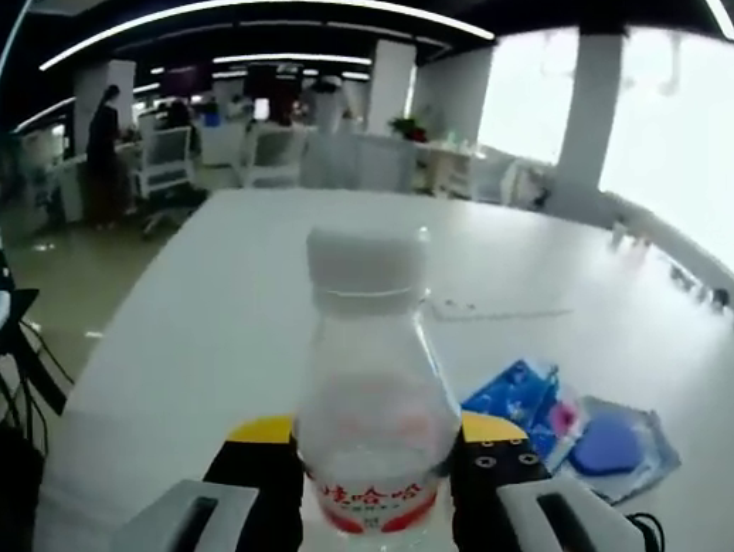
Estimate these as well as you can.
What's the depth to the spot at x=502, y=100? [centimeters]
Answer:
About 329.7 centimetres.
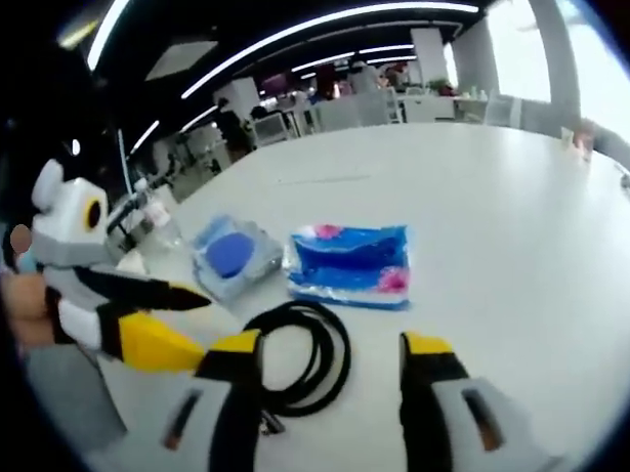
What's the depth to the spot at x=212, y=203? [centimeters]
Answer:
About 58.7 centimetres.
